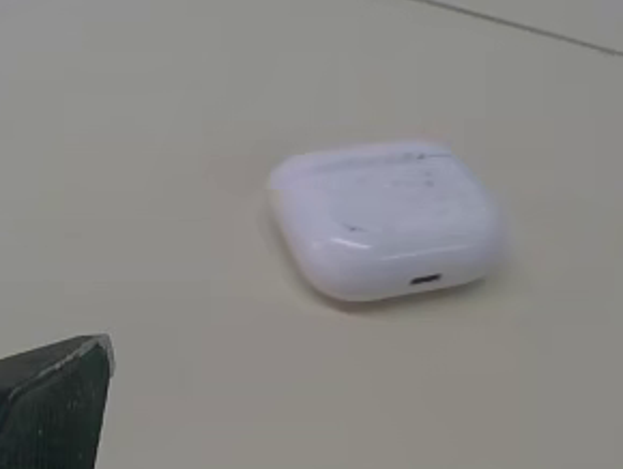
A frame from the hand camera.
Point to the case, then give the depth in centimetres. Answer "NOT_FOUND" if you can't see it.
x=387, y=220, 18 cm
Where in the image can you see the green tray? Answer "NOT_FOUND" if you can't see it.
NOT_FOUND
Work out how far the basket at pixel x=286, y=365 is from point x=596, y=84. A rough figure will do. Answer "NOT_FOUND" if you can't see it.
NOT_FOUND
